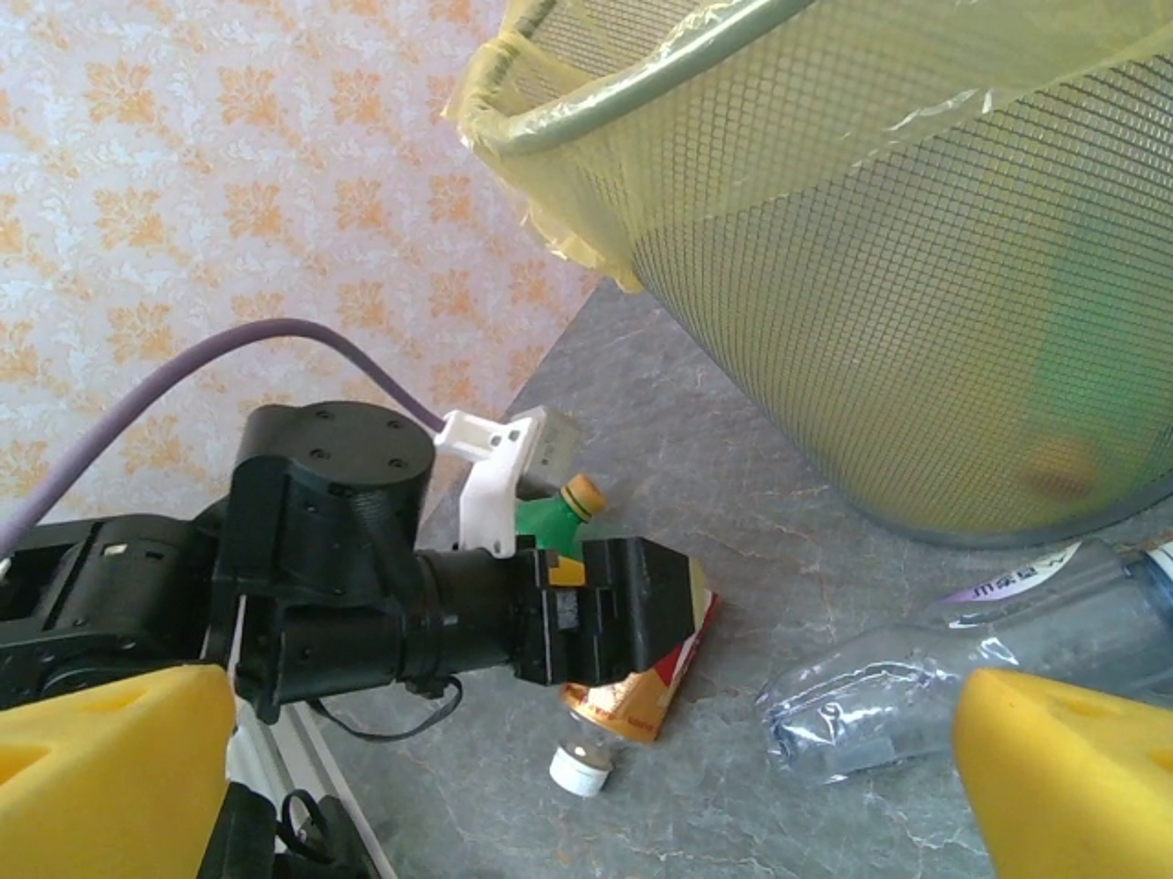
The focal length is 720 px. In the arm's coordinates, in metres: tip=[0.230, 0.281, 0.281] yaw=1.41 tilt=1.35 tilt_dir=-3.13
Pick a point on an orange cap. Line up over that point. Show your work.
Orange cap: pixel (585, 495)
Spot straight below the gripper: below the image
Error right in the image ≈ -0.175 m
Error up in the image ≈ 0.299 m
Image right, in the arm's axes = (cos(yaw), sin(yaw)) = (cos(1.41), sin(1.41)) = (0.160, 0.987)
Image up, in the arm's axes = (-sin(yaw), cos(yaw)) = (-0.987, 0.160)
Move = error right × image right + error up × image up = -0.175 × (0.160, 0.987) + 0.299 × (-0.987, 0.160) = (-0.323, -0.125) m
Target = tip + move = (0.230, 0.281) + (-0.323, -0.125) = (-0.093, 0.156) m
Distance to move = √((-0.323)² + (-0.125)²) = 0.346 m
Lined up to begin with (within 0.02 m)? 0.346 ≥ 0.02, so no
